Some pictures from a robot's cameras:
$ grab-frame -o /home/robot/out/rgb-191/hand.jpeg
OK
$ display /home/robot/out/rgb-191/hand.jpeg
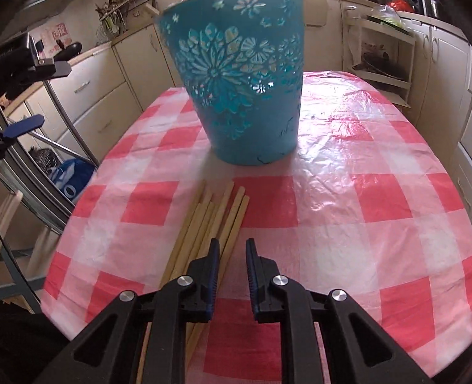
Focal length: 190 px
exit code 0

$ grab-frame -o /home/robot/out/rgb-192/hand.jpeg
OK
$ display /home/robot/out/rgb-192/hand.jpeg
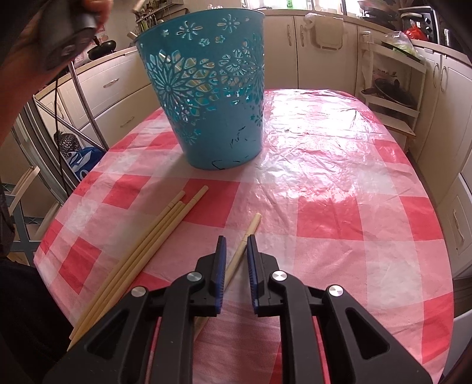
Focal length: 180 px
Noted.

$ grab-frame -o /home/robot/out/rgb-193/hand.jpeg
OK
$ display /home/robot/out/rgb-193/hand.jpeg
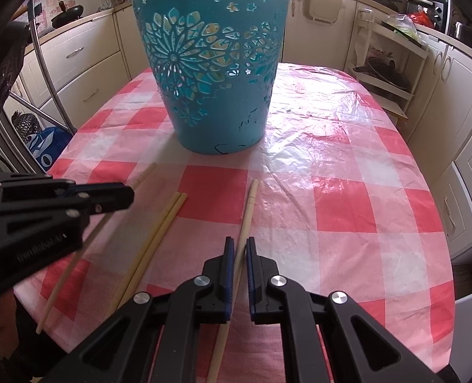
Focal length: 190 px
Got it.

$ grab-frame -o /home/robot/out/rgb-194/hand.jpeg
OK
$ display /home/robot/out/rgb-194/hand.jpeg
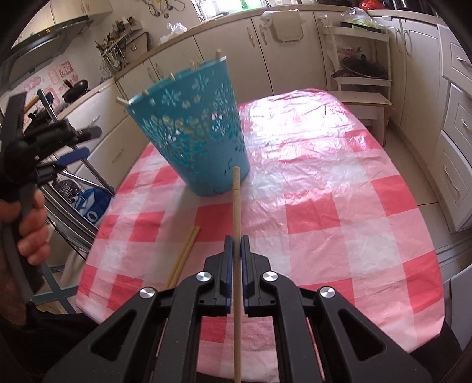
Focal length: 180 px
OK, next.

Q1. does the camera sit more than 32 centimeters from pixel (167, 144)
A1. No

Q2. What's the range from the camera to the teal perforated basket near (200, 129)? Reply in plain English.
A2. 17.1 centimeters.

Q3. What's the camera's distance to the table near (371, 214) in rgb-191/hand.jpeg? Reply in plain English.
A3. Looks like 12.8 centimeters.

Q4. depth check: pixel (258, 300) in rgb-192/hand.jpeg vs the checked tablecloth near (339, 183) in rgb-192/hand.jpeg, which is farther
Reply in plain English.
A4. The farther one is the checked tablecloth near (339, 183) in rgb-192/hand.jpeg.

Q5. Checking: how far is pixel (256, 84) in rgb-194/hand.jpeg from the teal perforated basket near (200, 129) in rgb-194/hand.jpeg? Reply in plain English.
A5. Approximately 108.4 centimeters.

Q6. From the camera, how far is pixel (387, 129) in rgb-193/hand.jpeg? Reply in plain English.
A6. Pixel (387, 129) in rgb-193/hand.jpeg sits about 21.0 centimeters away.

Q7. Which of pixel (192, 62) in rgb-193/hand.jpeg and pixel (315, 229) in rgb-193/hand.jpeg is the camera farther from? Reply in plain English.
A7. Pixel (315, 229) in rgb-193/hand.jpeg is further.

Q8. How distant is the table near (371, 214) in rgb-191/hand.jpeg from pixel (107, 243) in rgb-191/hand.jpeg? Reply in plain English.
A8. The distance is about 24.3 centimeters.

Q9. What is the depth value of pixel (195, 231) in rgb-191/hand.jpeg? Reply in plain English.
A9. I'd estimate 14.8 centimeters.

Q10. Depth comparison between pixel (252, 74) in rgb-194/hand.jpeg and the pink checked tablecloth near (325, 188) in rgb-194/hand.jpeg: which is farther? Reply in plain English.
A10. I think pixel (252, 74) in rgb-194/hand.jpeg.

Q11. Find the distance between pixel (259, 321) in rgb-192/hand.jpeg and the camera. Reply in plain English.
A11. 9.2 centimeters from the camera.

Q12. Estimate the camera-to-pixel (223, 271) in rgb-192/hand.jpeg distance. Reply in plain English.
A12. 8.7 centimeters, roughly.

